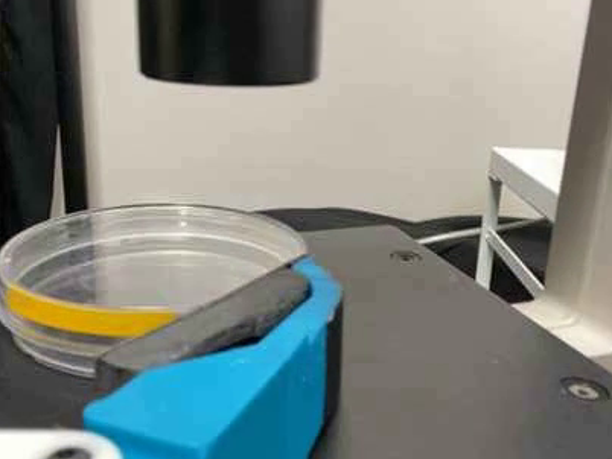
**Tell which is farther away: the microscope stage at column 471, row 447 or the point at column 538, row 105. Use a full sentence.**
Seen from the camera, of the microscope stage at column 471, row 447 and the point at column 538, row 105 the further one is the point at column 538, row 105.

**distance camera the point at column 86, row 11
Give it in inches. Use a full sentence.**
The point at column 86, row 11 appears at a camera distance of 33.4 inches.

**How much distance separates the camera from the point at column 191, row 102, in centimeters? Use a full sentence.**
The point at column 191, row 102 has a depth from the camera of 89.9 centimeters.

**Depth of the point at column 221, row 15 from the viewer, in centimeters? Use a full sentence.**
In camera coordinates, the point at column 221, row 15 has a depth of 14.5 centimeters.

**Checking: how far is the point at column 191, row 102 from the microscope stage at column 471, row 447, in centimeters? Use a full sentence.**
A straight line from the point at column 191, row 102 to the microscope stage at column 471, row 447 would be 79.7 centimeters long.

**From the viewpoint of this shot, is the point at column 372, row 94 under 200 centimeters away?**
yes

